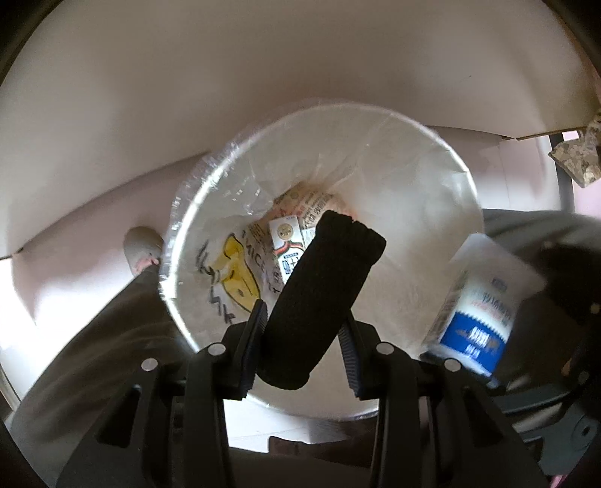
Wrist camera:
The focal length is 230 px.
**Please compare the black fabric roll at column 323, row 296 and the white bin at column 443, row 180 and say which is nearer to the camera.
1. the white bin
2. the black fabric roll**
2

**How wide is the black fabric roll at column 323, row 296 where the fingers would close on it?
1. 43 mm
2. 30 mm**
2

